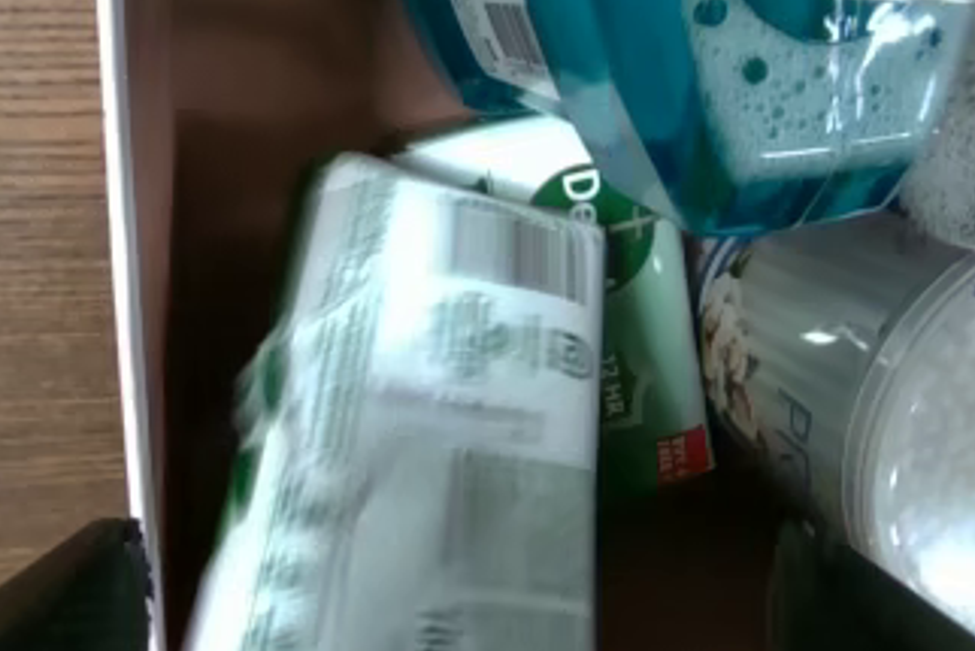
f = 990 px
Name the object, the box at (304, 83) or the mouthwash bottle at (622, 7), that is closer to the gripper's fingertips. the mouthwash bottle
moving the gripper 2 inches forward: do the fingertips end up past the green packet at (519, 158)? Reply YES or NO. NO
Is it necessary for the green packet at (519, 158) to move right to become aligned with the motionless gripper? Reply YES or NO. NO
